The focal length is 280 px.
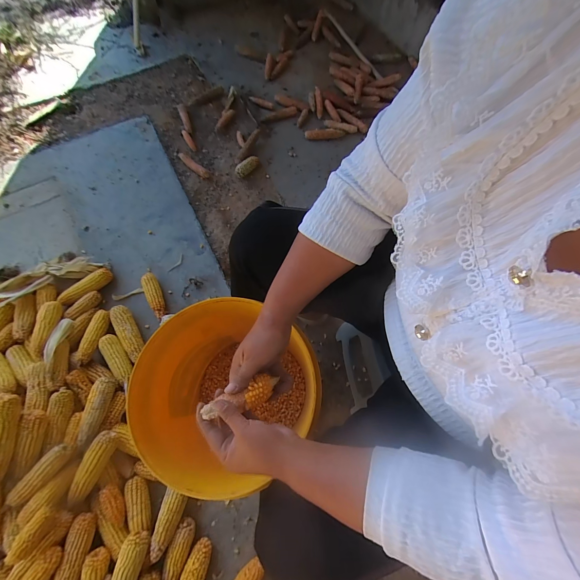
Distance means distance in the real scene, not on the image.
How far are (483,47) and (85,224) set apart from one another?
1.146 metres

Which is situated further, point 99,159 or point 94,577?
point 99,159

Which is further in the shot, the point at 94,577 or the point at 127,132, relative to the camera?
the point at 127,132

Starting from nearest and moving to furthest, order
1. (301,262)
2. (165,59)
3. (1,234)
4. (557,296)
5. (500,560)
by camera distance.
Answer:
(557,296)
(500,560)
(301,262)
(1,234)
(165,59)

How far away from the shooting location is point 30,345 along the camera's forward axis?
0.773 m

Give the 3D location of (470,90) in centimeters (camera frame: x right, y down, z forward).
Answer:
(10.8, -12.0, 16.9)

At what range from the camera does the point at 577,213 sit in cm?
14.2

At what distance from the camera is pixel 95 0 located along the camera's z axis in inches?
53.44

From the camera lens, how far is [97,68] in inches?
46.92

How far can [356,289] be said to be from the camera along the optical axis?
453mm

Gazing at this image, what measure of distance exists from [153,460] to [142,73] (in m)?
1.474

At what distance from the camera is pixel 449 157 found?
8.06 inches

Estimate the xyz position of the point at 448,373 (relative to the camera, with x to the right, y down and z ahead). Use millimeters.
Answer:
(120, 64, 213)

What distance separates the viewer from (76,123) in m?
1.130

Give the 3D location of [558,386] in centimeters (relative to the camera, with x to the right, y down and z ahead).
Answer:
(15.3, 5.5, 16.0)

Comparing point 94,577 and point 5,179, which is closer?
point 94,577

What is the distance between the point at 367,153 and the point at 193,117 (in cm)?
104.4

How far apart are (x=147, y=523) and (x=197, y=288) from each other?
1.931 ft

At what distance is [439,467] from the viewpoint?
0.905 feet

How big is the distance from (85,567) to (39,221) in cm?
100.5

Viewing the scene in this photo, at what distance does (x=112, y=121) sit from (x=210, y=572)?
4.847ft

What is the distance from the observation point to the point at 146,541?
0.613m

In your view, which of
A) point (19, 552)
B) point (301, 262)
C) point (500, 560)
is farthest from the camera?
point (19, 552)
